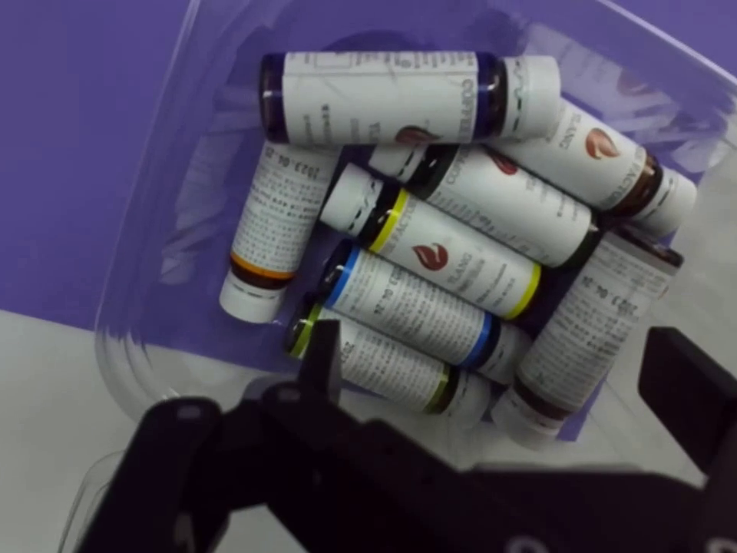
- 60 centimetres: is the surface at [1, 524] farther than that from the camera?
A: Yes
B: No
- B
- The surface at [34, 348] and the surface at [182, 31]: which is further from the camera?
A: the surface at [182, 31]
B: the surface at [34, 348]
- B
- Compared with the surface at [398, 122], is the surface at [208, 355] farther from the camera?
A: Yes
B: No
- A
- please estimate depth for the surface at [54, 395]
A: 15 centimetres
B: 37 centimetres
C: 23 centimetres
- C
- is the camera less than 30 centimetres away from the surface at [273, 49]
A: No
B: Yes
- B
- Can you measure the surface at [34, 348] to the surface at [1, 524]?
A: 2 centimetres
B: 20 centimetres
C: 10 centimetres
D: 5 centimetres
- C
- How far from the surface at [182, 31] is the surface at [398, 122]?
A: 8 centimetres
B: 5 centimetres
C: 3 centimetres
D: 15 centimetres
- A
